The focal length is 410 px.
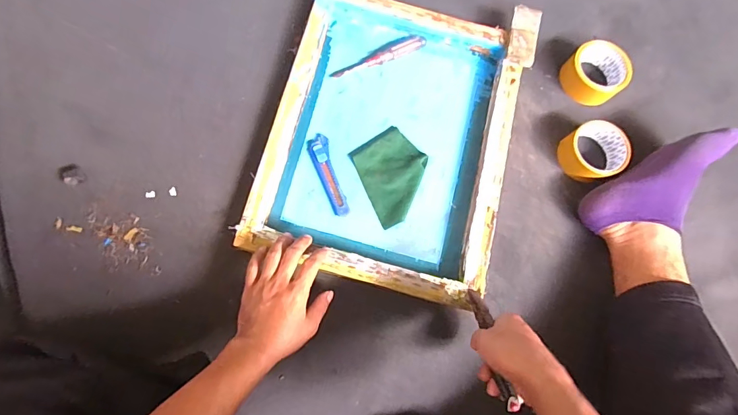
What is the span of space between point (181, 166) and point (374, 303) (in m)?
0.355

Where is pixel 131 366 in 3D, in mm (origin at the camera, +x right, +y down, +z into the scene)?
(-295, 197, 504)

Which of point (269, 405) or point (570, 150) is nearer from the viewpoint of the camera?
point (269, 405)

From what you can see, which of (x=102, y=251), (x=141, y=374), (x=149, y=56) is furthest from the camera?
(x=149, y=56)

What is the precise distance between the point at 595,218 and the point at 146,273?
2.155ft

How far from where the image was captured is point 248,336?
0.492m

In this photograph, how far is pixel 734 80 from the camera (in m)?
0.695

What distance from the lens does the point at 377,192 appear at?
0.637 meters

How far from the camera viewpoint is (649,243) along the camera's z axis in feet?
1.935

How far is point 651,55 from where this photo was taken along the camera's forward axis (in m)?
0.720

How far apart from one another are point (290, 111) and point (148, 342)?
37.3cm

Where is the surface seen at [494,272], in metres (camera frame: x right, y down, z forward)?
(0.187, 0.096, 0.637)

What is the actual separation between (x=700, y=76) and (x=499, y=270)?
18.57 inches

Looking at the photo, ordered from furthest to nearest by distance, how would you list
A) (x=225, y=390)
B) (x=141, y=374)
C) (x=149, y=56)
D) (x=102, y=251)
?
1. (x=149, y=56)
2. (x=102, y=251)
3. (x=141, y=374)
4. (x=225, y=390)

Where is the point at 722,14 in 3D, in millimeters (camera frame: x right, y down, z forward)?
(585, -321, 712)

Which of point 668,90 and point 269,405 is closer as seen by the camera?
point 269,405

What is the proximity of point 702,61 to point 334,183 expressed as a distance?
25.27 inches

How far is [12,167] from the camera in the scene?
564 mm

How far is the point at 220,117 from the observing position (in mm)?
635

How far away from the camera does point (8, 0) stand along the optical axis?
2.110 ft

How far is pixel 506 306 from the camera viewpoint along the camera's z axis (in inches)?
24.40

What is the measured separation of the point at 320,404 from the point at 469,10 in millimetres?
686

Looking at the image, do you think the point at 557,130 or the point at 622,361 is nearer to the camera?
the point at 622,361
